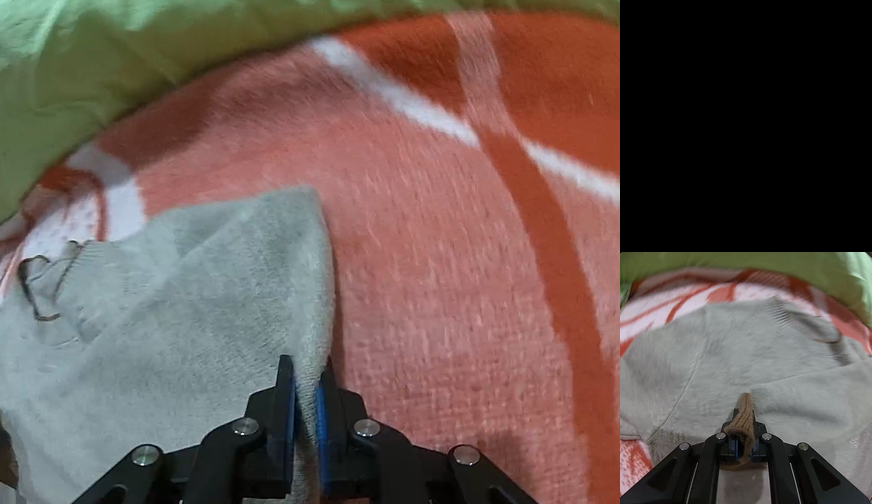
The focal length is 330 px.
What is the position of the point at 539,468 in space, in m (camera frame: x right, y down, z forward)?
(0.096, 0.085, 0.084)

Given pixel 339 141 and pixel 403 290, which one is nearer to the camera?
pixel 403 290

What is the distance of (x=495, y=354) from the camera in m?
0.111

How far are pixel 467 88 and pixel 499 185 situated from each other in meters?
0.074

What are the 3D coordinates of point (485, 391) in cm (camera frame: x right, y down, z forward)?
(7.1, 5.5, 10.8)

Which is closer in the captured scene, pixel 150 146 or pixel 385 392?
pixel 385 392

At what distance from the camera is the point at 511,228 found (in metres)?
0.127

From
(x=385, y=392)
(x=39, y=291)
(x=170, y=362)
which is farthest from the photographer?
(x=39, y=291)

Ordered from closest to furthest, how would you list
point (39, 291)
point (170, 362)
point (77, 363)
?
point (170, 362), point (77, 363), point (39, 291)

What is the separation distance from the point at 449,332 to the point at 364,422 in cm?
6.6

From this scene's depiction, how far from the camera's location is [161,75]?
0.195 m

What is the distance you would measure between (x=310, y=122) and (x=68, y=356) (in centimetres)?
24.6

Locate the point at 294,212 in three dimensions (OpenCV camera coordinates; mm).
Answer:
(-7, -19, 150)

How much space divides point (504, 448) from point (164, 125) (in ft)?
0.949

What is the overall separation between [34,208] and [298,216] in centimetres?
35.9

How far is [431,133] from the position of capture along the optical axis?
6.64 inches

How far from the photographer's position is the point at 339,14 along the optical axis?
6.56 inches

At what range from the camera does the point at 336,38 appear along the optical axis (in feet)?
0.583

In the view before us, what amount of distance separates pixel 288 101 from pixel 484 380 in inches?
7.62

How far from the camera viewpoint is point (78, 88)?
0.601ft

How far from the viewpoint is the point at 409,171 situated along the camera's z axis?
16.2cm

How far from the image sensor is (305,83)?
0.190 metres
